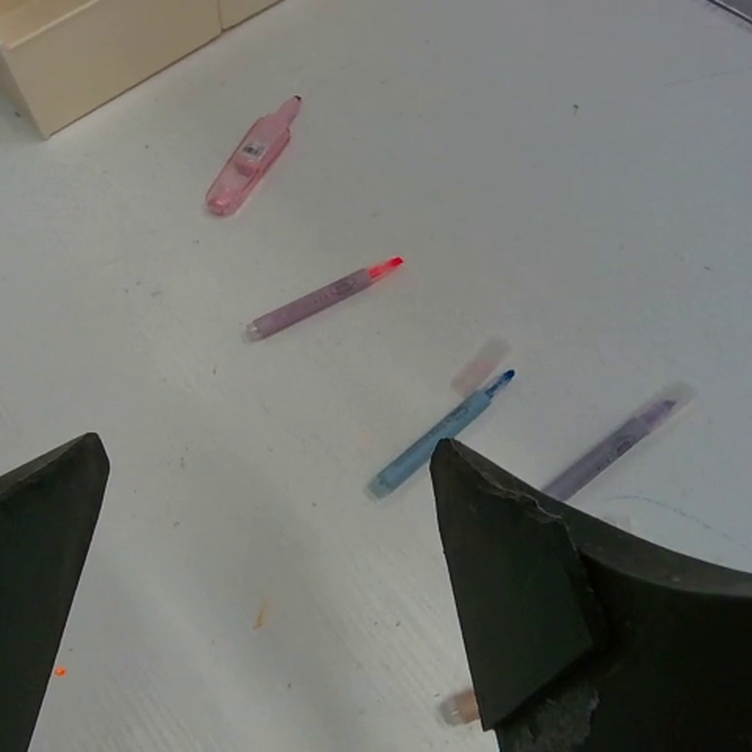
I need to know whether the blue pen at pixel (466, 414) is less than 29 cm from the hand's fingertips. yep
